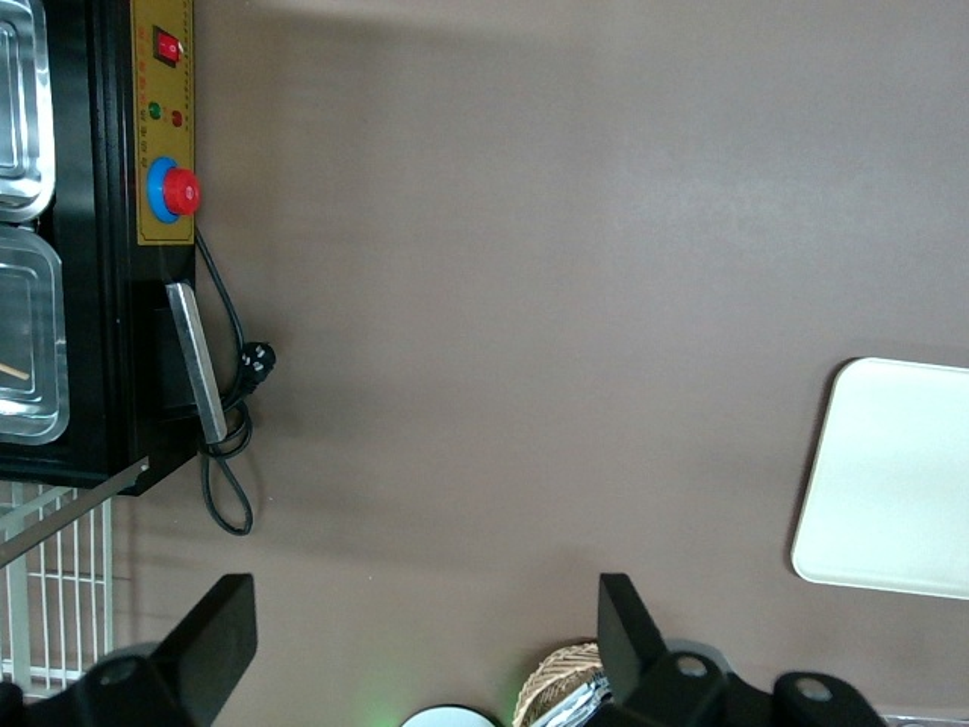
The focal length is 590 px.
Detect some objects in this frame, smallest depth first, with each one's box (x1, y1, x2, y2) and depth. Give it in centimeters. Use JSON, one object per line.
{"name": "black machine", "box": [0, 574, 886, 727], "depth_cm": 10.4}
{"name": "black machine", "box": [0, 0, 200, 494], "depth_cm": 44.9}
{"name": "clear plastic container", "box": [0, 226, 70, 445], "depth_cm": 46.4}
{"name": "white rectangular tray", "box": [792, 357, 969, 598], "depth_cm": 62.5}
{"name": "wicker basket", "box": [513, 642, 603, 727], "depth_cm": 64.2}
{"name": "white wire rack", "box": [0, 482, 114, 698], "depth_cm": 67.6}

